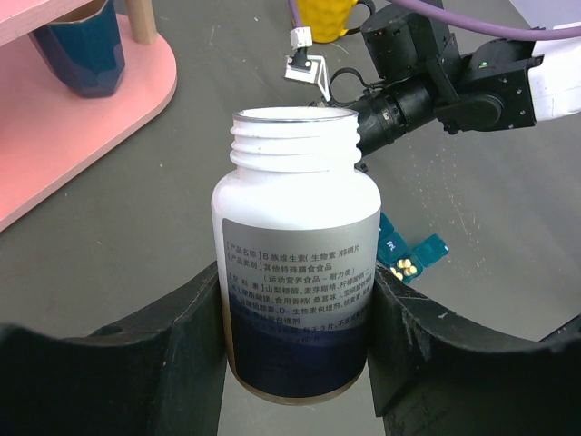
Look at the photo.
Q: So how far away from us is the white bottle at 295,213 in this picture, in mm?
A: 86 millimeters
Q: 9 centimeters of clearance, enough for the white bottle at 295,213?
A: yes
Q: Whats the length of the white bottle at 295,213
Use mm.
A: 88 millimeters
